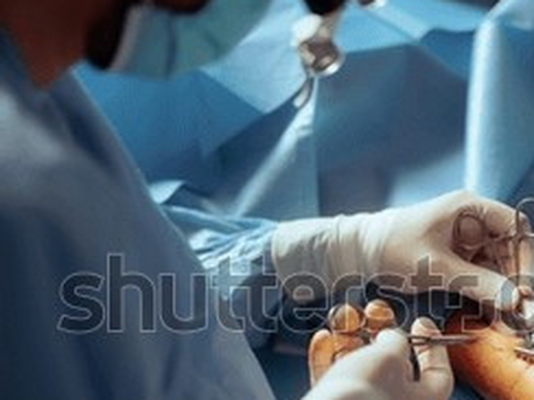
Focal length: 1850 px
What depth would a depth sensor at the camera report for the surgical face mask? 3.8 feet
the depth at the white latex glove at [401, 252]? 5.1 feet
